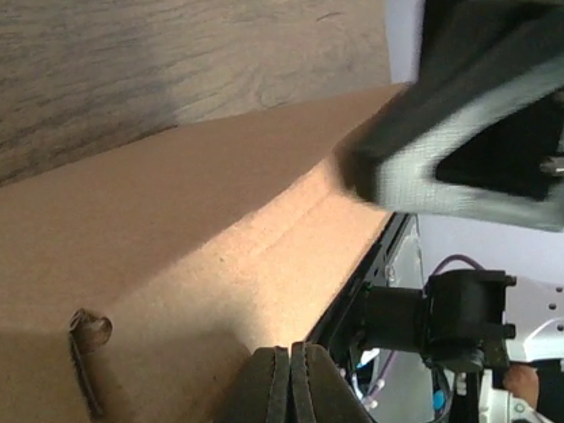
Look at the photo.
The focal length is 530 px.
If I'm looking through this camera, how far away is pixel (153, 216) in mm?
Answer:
106
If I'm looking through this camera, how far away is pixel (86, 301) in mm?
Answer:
70
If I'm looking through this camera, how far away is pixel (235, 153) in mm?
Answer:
155
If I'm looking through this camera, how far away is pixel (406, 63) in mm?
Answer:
717
